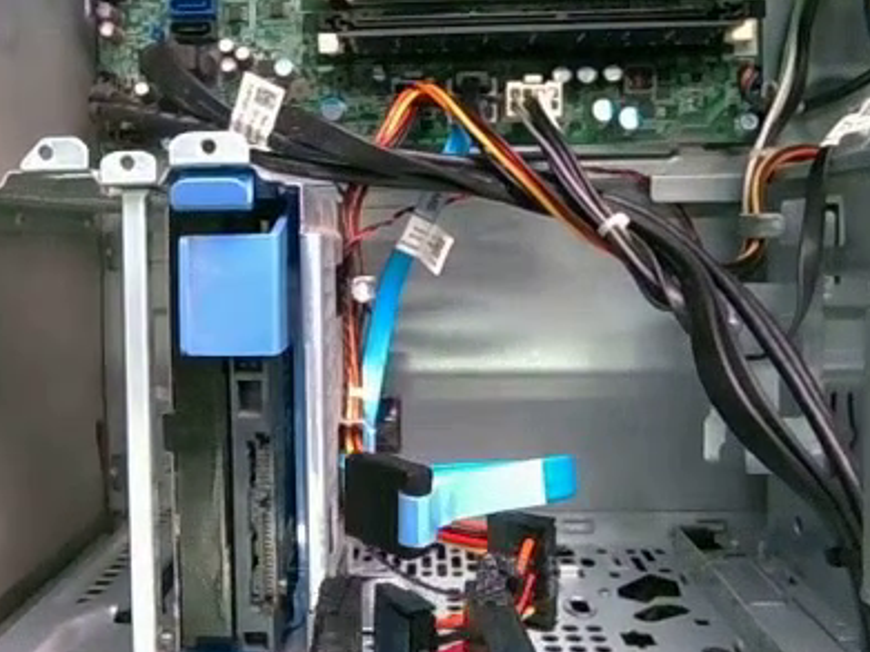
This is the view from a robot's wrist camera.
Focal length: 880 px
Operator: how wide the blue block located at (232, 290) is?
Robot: 2.3 cm
